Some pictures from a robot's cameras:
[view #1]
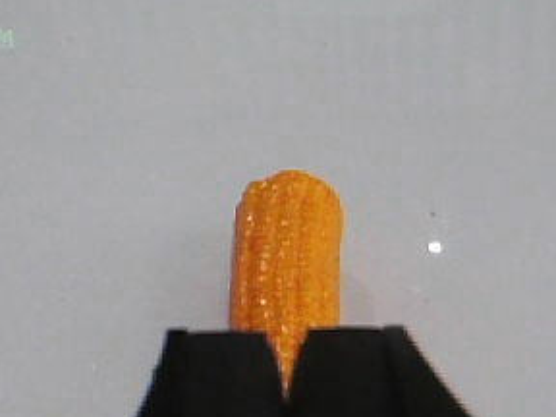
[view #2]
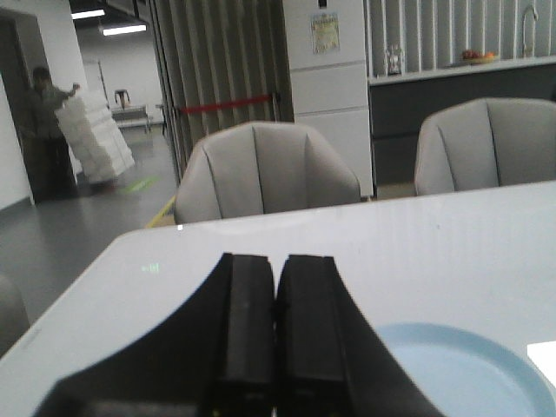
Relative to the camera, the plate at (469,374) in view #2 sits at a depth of 393 millimetres.
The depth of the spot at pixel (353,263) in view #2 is 649 millimetres.
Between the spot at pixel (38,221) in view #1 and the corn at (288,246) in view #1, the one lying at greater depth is the spot at pixel (38,221) in view #1.
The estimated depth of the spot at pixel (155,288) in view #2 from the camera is 658 millimetres.
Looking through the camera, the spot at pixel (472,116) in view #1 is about 538 millimetres away.
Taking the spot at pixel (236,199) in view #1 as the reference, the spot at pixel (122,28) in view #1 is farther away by 225 millimetres.
